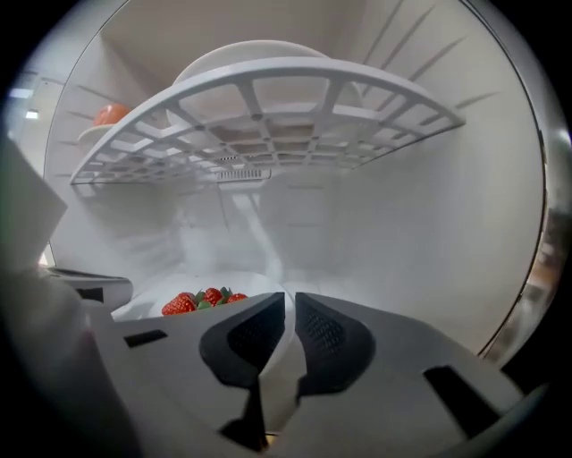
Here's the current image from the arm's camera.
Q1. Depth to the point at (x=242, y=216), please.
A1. 21.4 cm

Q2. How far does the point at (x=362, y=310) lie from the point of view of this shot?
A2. 6.8 cm

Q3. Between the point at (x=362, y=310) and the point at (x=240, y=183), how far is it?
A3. 21.7 cm

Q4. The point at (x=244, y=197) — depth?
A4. 20.8 cm

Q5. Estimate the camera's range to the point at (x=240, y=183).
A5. 20.4 cm

